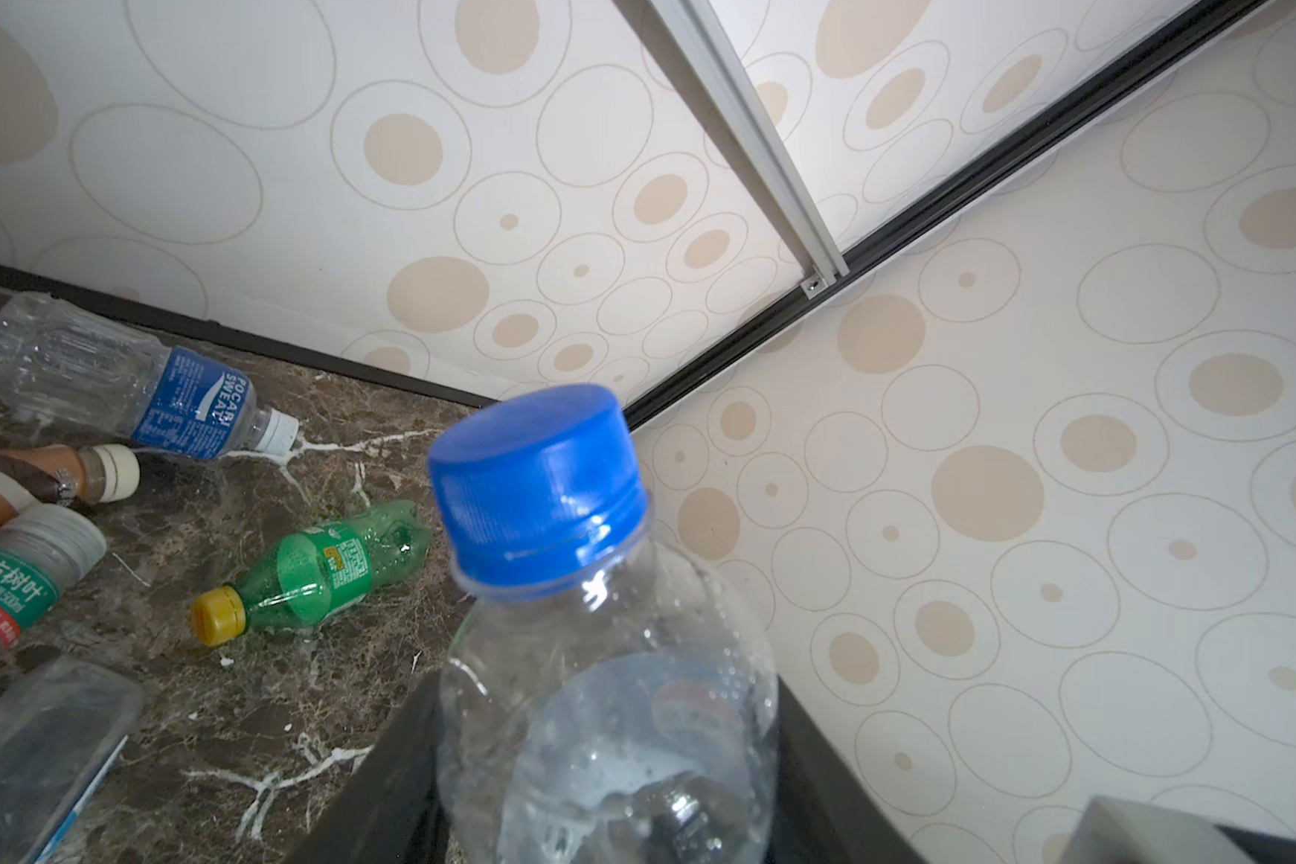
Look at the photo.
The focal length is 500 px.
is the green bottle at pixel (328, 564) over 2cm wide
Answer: Yes
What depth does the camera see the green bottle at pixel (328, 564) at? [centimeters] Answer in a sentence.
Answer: The z-distance from the camera to the green bottle at pixel (328, 564) is 34.0cm.
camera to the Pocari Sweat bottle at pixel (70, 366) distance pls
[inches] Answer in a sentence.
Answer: The Pocari Sweat bottle at pixel (70, 366) appears at a camera distance of 11.4in.
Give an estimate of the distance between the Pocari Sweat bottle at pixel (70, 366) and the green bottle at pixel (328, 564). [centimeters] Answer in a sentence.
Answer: As the crow flies, the Pocari Sweat bottle at pixel (70, 366) to the green bottle at pixel (328, 564) is 18.0cm.
